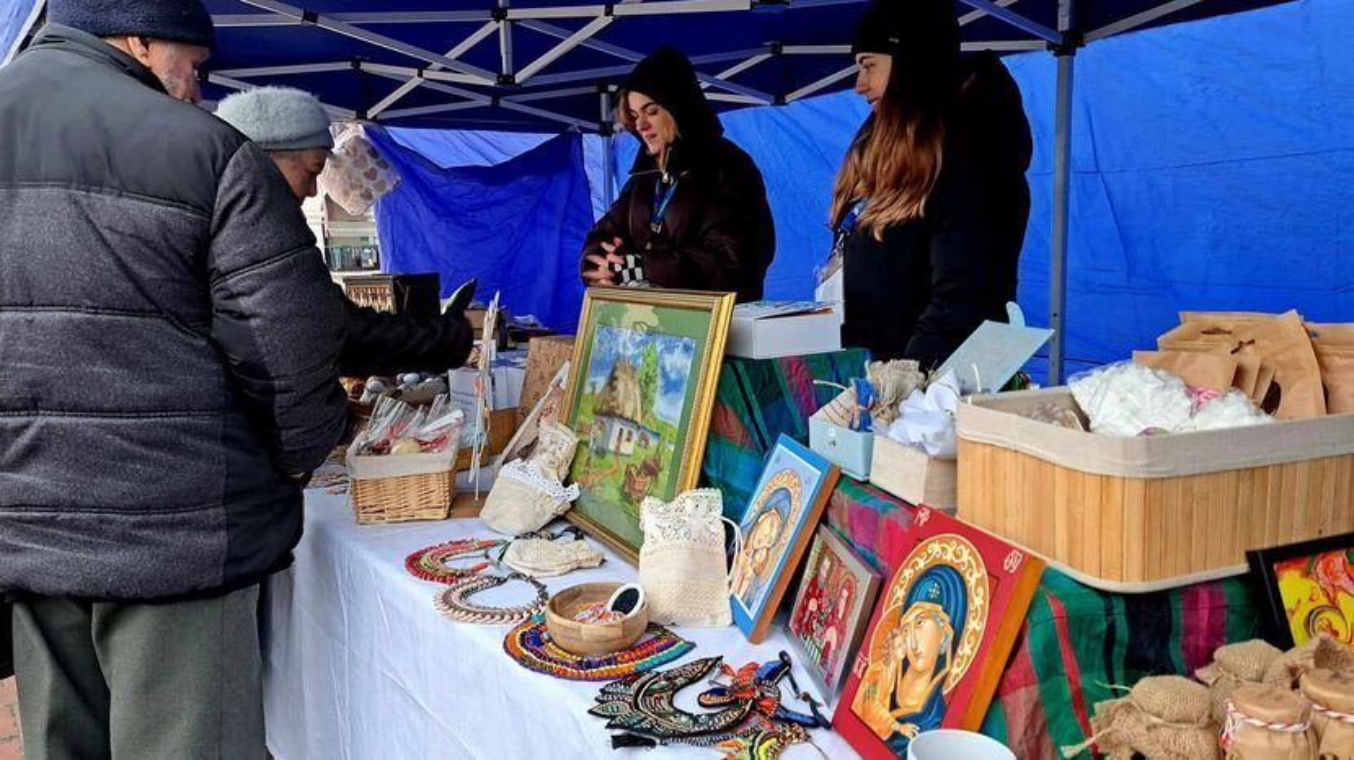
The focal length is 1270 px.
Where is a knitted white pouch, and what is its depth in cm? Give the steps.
Position in the image: (685, 560)
Edges: (681, 493), (690, 625)
Span in pixels = sqrt((690 - 681)**2 + (625 - 493)**2) = 132 px
Real span ~ 21.5 cm
Distance = focal length * real span / span in pixels = 1270 * 21.5 / 132 = 206.9 cm
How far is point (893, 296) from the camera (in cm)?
289.3
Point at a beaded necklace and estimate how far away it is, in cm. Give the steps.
Position in the image: (591, 667)
Edges: (503, 648), (690, 649)
Span in pixels = sqrt((690 - 503)**2 + (649 - 648)**2) = 187 px
Real span ~ 28.7 cm
Distance = focal length * real span / span in pixels = 1270 * 28.7 / 187 = 194.9 cm
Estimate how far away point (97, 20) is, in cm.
198.5
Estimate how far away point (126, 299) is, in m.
1.927
